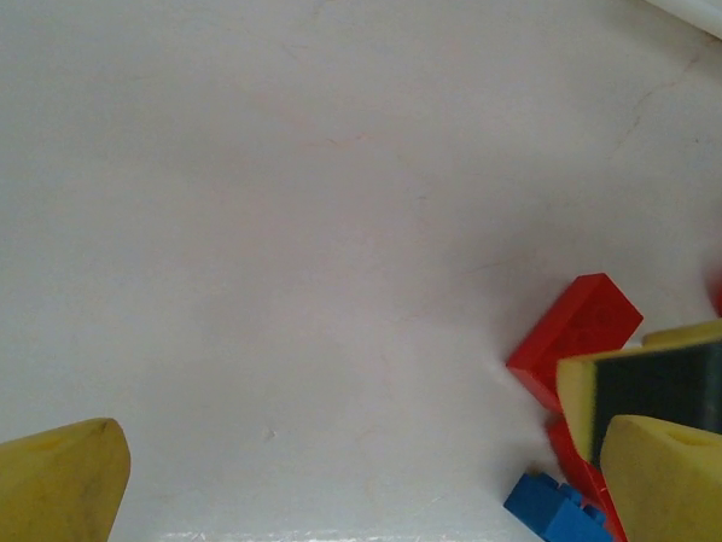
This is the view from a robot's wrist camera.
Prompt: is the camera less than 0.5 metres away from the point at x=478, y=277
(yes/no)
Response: yes

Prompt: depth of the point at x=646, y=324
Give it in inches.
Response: 10.2

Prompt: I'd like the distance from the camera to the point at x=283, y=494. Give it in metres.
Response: 0.203

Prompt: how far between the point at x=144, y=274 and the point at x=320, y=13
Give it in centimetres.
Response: 14.8

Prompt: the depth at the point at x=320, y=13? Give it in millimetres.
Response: 228

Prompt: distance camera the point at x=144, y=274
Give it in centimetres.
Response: 19.6

